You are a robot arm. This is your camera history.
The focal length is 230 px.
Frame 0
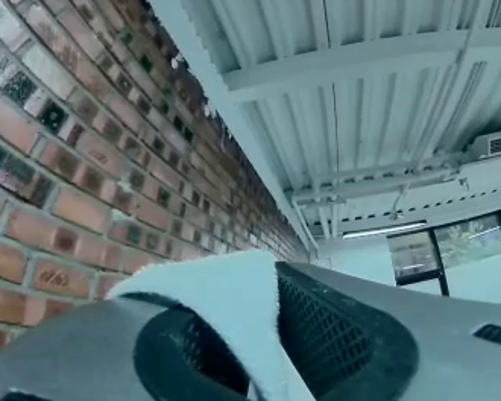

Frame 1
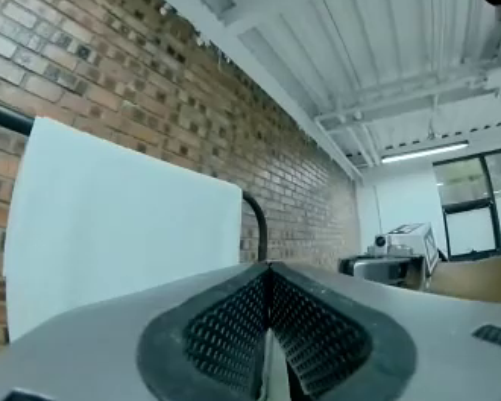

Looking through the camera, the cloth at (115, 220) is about 0.3 meters away.
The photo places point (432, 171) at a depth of 3.2 meters.
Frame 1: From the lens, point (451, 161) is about 3.3 meters away.
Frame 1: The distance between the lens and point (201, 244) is 0.4 meters.
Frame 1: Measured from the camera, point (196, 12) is 1.0 meters away.
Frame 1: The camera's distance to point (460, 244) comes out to 3.2 meters.
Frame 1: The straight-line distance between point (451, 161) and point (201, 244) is 4.7 meters.
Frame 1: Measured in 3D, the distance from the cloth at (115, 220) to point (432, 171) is 4.4 meters.
